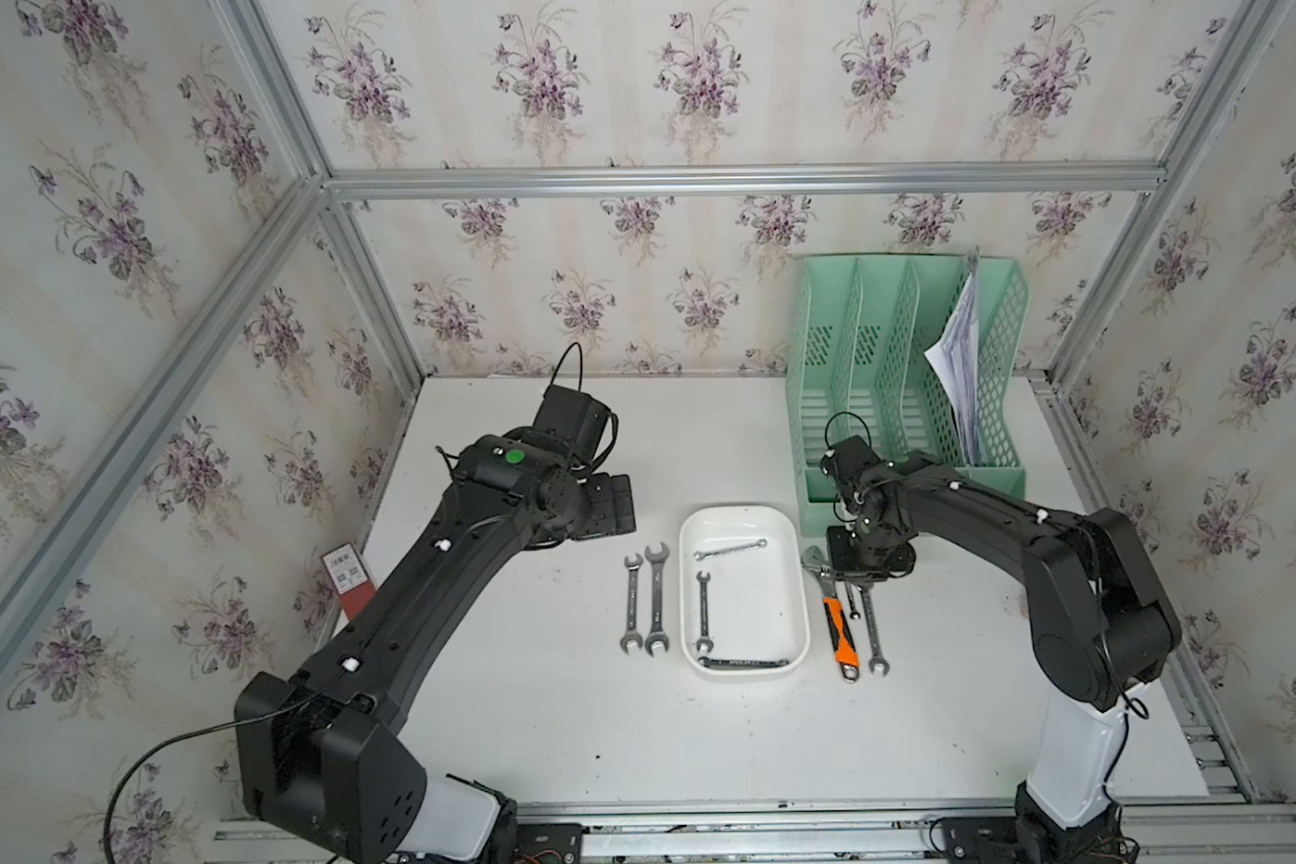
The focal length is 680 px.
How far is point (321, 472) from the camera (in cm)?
99.4
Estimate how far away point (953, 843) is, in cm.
75.2
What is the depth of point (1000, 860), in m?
0.742
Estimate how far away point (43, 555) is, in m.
0.554
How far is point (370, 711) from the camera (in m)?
0.412
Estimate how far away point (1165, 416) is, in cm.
101.7
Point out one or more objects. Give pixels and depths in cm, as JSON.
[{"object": "orange handled adjustable wrench", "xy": [844, 651], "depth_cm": 90.2}, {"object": "large silver combination wrench", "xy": [658, 640], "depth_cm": 91.0}, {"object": "silver open end wrench", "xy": [878, 661], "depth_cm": 89.4}, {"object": "silver wrench at tray bottom", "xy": [712, 663], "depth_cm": 88.9}, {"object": "small silver wrench", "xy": [631, 636], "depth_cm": 91.5}, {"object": "thin silver wrench", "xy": [705, 641], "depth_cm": 90.4}]
